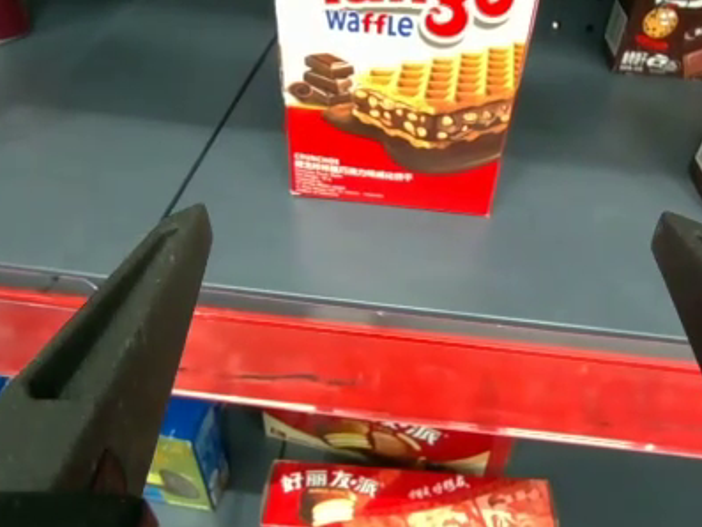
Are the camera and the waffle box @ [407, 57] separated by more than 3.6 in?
Yes
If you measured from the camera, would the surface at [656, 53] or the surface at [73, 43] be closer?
The surface at [656, 53]
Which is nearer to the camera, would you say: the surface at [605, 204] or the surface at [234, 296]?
The surface at [234, 296]
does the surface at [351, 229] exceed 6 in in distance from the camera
Yes
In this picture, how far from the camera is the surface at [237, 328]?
9.3 in
